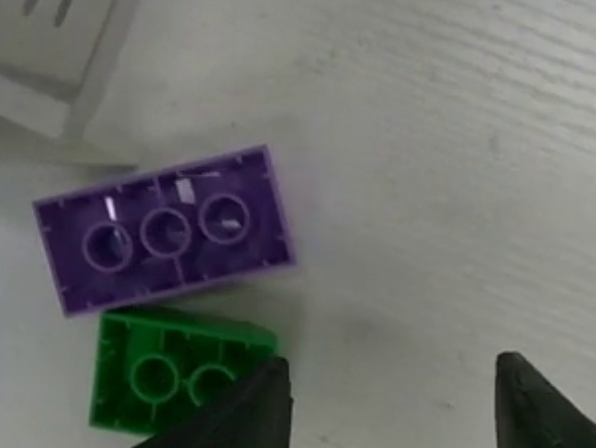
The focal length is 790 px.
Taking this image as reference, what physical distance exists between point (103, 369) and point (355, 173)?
8.5 cm

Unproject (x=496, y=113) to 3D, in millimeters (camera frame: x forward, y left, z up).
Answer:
(211, -54, 30)

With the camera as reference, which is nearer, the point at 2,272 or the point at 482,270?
the point at 482,270

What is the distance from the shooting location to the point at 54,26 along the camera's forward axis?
18.5 cm

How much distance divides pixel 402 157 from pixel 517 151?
0.03m

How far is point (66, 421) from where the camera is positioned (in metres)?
0.24

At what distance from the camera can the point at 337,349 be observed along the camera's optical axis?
0.733ft

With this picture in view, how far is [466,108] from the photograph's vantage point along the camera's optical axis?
0.21 m

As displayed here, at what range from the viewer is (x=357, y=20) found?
0.22 meters

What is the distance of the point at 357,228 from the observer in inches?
8.66

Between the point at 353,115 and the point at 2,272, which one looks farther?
the point at 2,272

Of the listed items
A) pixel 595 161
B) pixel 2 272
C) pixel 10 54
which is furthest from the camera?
pixel 2 272

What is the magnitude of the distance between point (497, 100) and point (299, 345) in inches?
3.48

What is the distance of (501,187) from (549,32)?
43mm

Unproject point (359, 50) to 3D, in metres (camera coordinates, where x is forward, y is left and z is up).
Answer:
(0.217, -0.017, 0.047)

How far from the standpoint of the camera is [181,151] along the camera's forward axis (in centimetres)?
22.8

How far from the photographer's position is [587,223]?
207 mm

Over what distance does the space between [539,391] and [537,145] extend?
0.11 m

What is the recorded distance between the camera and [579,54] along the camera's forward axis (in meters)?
0.20

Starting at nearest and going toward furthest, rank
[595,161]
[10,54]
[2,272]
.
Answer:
[10,54] < [595,161] < [2,272]

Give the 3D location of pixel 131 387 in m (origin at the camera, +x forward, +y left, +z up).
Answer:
(0.214, 0.043, -0.044)

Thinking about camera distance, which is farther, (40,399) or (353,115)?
(40,399)
